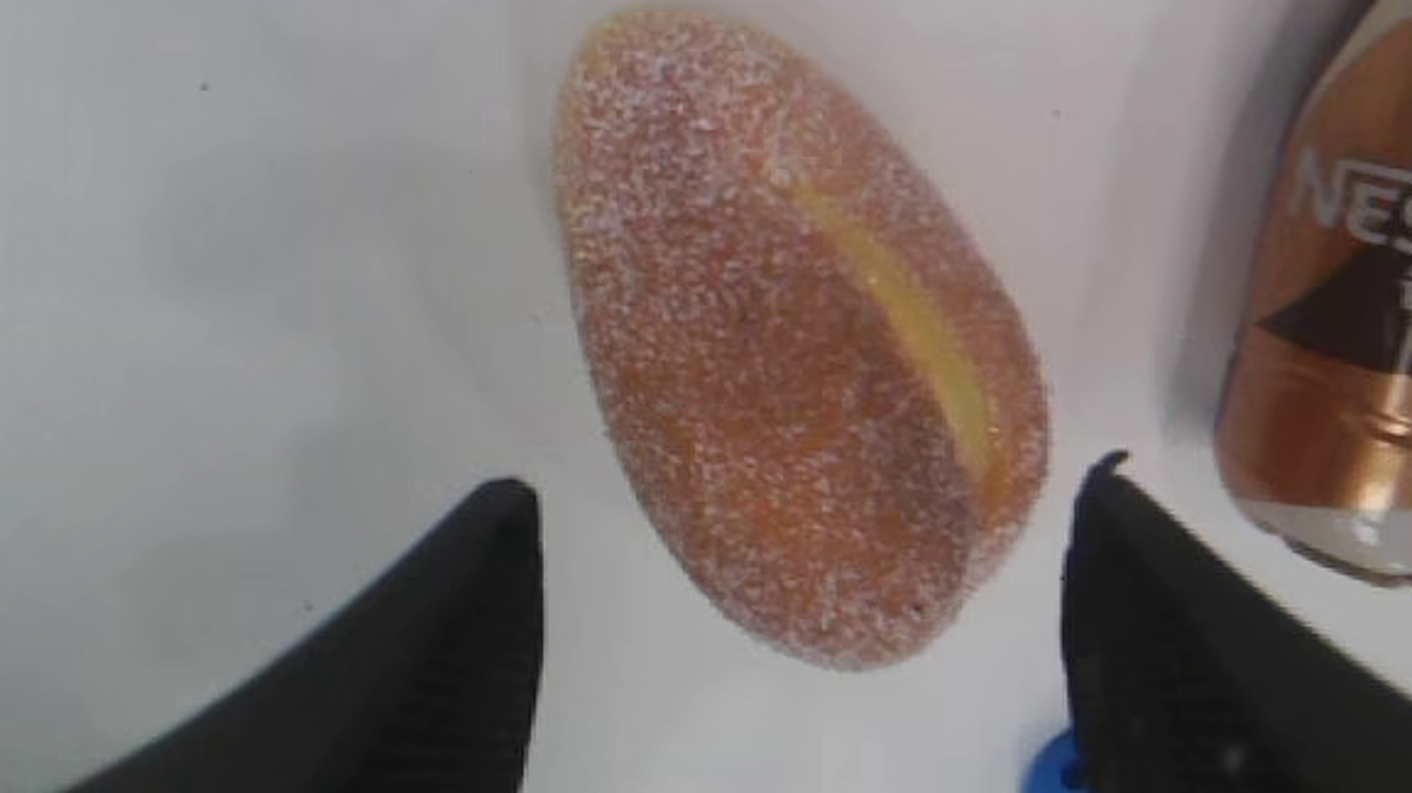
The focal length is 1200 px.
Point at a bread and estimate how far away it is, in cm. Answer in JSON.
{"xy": [813, 361], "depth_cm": 15.5}
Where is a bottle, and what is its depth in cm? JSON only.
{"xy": [1396, 402], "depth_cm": 19.0}
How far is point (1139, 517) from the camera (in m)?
0.108
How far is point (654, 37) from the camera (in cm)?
16.8
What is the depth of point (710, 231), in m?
0.157
